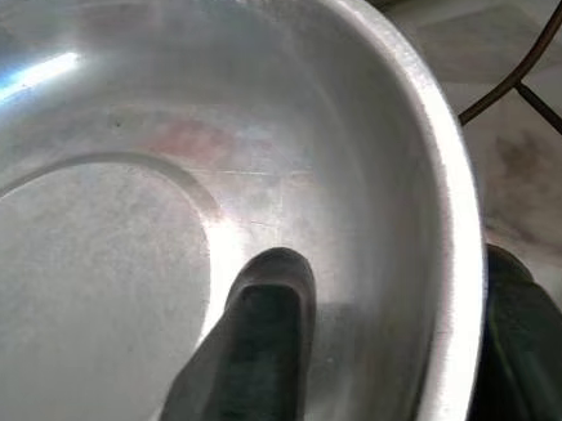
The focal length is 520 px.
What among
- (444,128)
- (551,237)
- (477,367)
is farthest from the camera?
(551,237)

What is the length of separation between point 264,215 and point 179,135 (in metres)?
0.041

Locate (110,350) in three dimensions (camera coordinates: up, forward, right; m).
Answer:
(-0.033, 0.122, -0.040)

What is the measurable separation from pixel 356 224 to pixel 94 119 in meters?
0.100

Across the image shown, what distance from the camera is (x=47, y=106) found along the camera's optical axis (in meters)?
0.173

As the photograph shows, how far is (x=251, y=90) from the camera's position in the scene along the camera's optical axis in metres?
0.143

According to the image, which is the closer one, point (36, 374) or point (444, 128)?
point (444, 128)

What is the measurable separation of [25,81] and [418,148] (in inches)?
5.40

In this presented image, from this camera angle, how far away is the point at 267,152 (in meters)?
0.137

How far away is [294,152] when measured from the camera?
131 mm

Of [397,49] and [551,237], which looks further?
[551,237]

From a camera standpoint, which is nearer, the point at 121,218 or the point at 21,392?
the point at 21,392

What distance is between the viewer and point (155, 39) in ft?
0.528

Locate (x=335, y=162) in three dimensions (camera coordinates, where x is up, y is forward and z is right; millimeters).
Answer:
(11, 122, 13)

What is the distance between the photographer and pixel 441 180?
0.270ft

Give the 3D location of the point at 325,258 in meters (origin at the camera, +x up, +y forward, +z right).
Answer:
(-0.011, 0.115, 0.010)

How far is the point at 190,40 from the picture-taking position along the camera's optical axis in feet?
0.506

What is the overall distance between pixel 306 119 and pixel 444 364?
81mm

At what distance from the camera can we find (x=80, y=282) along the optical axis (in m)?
0.135

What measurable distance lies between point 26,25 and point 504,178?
33.16 inches

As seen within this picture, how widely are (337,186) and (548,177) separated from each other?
85.5 centimetres

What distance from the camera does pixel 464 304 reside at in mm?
66

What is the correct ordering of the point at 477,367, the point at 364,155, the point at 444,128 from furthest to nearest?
the point at 364,155
the point at 444,128
the point at 477,367
